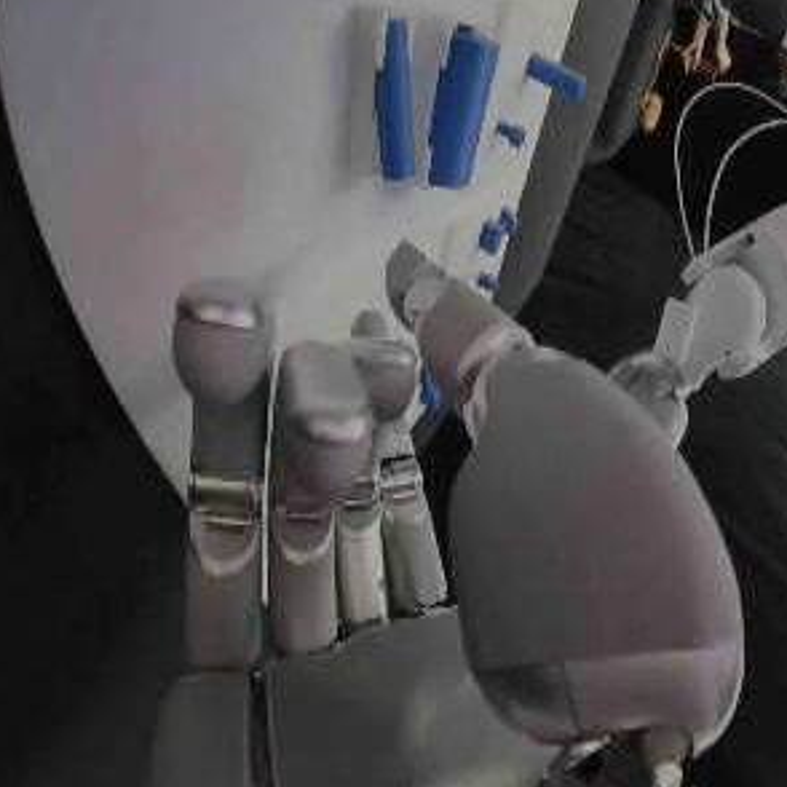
**Where along the depth axis is the cylinder, counting from the camera?
Options: 210 mm | 140 mm**
140 mm

**Report the longest visible dimension of the cylinder.
Options: 62 mm | 37 mm**
62 mm

